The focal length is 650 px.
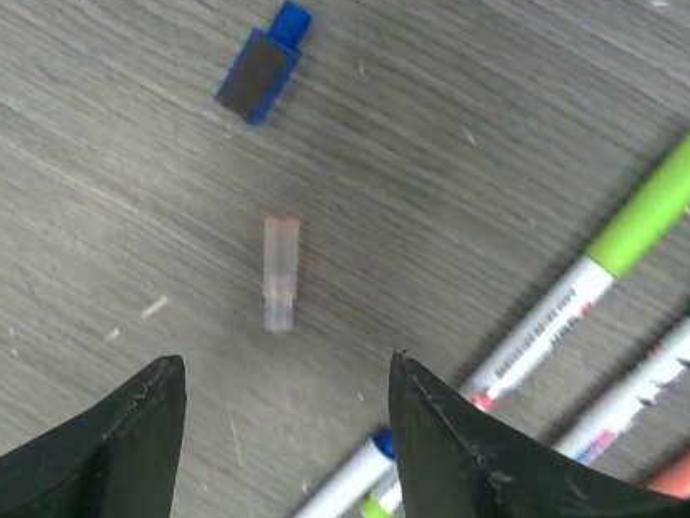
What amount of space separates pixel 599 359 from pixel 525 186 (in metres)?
0.054

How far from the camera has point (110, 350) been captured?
20.1cm

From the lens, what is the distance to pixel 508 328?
0.191 m

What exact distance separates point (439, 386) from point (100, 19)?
0.145 meters

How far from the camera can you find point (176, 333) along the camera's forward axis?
0.199 m

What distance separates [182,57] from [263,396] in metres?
0.104

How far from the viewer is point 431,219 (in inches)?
7.41

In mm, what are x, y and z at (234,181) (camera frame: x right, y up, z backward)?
(-33, 23, -191)

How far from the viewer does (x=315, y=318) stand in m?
0.195

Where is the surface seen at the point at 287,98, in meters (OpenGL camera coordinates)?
(-0.017, 0.045, -0.186)

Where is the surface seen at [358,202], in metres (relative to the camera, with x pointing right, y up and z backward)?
(0.003, 0.016, -0.189)

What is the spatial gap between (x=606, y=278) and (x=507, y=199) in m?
0.034

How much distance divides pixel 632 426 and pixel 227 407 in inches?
4.75

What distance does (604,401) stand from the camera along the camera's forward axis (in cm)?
18.6

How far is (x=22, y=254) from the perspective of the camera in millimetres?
199

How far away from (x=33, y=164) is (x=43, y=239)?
0.023 m

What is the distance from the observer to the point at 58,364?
20.3cm

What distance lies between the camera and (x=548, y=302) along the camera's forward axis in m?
0.181
